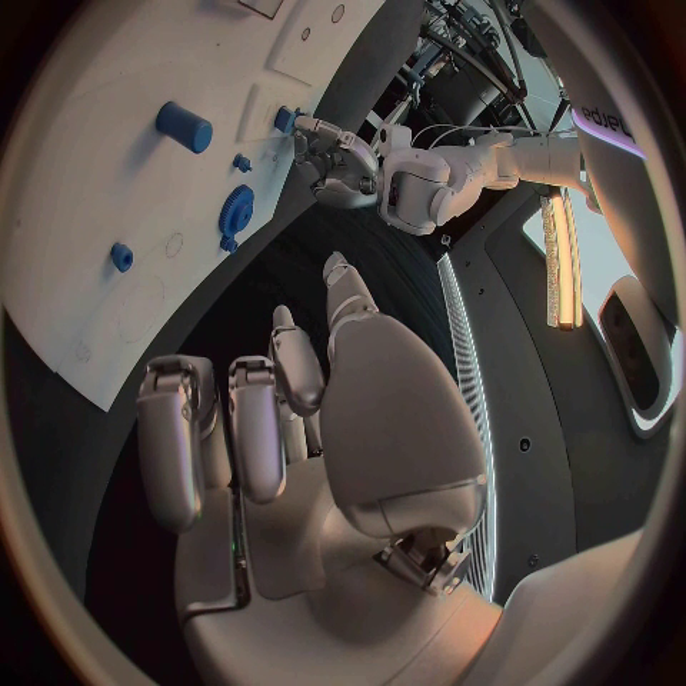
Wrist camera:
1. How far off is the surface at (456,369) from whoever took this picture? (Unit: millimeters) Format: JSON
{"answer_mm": 1735}
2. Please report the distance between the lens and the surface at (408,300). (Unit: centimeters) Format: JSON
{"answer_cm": 150.7}
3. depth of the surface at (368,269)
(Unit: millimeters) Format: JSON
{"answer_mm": 1270}
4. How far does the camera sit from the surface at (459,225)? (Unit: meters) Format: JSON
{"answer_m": 2.318}
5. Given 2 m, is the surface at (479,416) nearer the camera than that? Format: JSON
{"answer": true}
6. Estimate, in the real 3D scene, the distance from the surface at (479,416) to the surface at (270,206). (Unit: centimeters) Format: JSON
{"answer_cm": 179.3}
